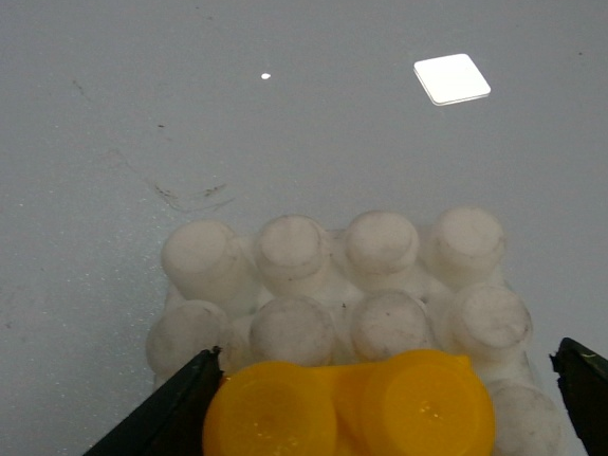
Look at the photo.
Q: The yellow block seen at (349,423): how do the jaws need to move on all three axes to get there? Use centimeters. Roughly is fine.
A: 1 cm to the left, 0 cm down and 2 cm back.
